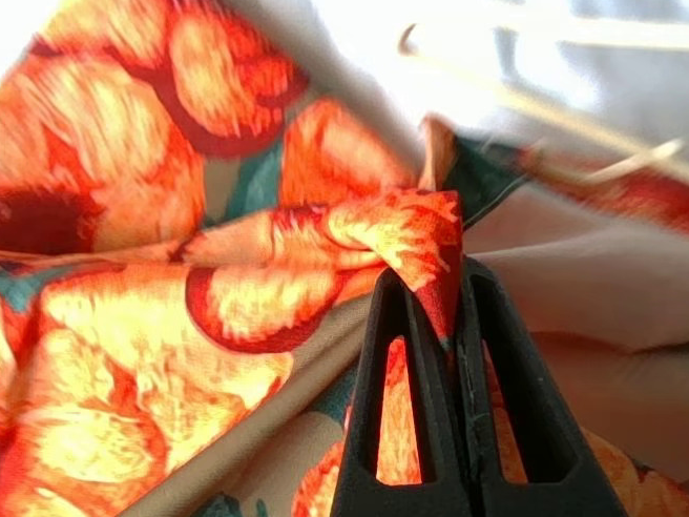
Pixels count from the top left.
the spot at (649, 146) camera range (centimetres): 23.4
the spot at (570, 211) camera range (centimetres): 21.4
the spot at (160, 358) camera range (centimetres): 18.1
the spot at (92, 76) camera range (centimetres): 22.6
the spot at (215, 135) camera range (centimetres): 22.3
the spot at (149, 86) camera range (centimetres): 22.5
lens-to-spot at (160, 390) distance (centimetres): 18.0
